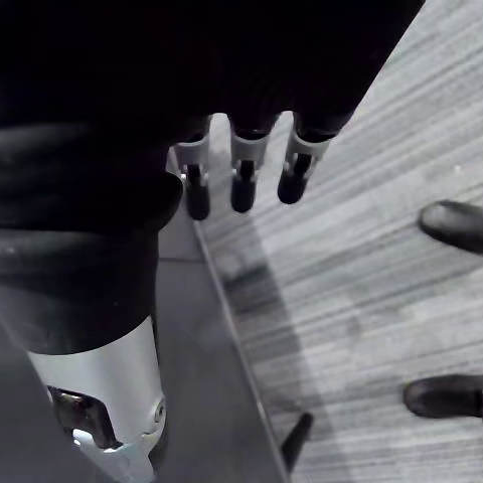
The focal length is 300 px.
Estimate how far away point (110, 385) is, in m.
0.07
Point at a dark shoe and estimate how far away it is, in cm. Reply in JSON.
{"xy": [458, 225], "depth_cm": 47.1}
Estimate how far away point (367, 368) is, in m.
0.56
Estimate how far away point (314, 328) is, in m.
0.60
